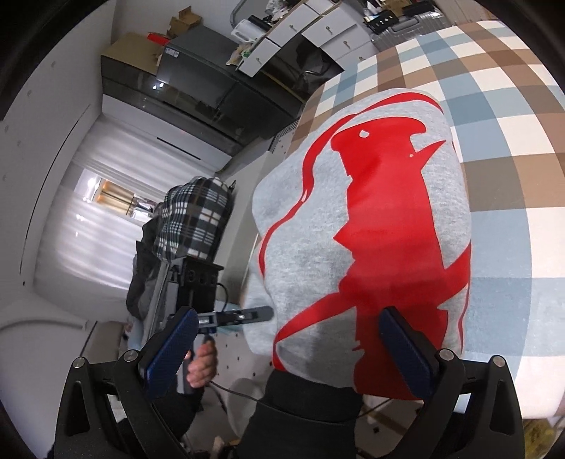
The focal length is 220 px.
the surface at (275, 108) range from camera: 1.52 m
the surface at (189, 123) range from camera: 1.98 m
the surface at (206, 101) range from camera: 1.53 m
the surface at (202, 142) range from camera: 2.30 m
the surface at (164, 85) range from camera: 1.39 m
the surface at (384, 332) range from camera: 0.10 m
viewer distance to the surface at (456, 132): 0.16 m
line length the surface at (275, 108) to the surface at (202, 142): 1.24 m
